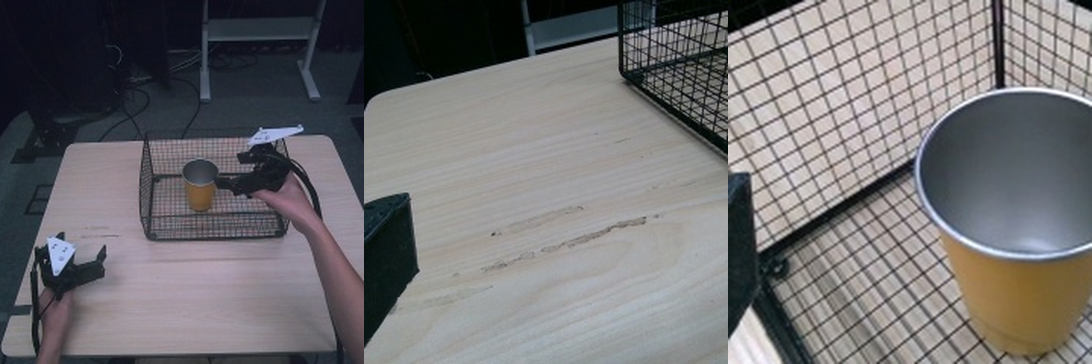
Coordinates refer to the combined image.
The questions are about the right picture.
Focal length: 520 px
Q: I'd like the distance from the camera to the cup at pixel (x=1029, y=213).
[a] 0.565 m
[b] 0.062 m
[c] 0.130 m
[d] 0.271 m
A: [d] 0.271 m
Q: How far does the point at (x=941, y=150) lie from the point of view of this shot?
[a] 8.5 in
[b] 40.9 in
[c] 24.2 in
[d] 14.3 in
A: [a] 8.5 in
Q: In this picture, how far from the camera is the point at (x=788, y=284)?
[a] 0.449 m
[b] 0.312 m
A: [b] 0.312 m
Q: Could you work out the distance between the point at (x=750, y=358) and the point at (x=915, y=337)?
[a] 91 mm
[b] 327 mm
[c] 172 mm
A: [a] 91 mm
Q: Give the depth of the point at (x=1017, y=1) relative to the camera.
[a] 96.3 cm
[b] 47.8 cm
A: [b] 47.8 cm
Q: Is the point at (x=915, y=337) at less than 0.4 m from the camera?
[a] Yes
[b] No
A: [a] Yes
